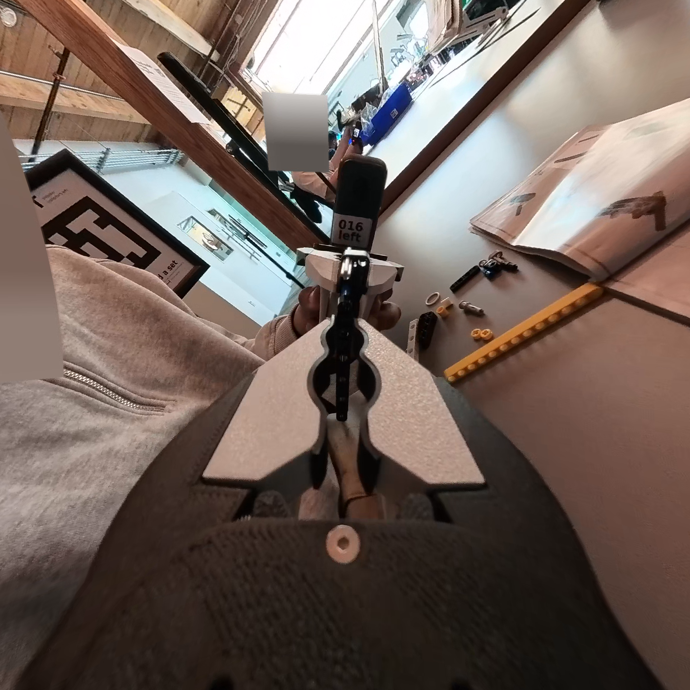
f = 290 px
Input: Find which of the spot at <192, 438> and the spot at <495, 147> lies farther from the camera. Answer in JSON.
Output: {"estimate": "spot at <495, 147>"}
Input: what is distance of the spot at <283, 214> to the camera
Give it in inches. Answer in JSON.
Output: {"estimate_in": 69.3}
Input: What's the distance to the spot at <400, 72> from the camera position, in inches? Answer in JSON.
Output: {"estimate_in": 171.0}
Input: Nearer to camera: the spot at <194, 257>, or the spot at <207, 563>? Answer in JSON.
Output: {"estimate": "spot at <207, 563>"}
Input: Find the depth of the spot at <152, 343>. Give it in inches. Answer in JSON.
Output: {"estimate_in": 11.0}
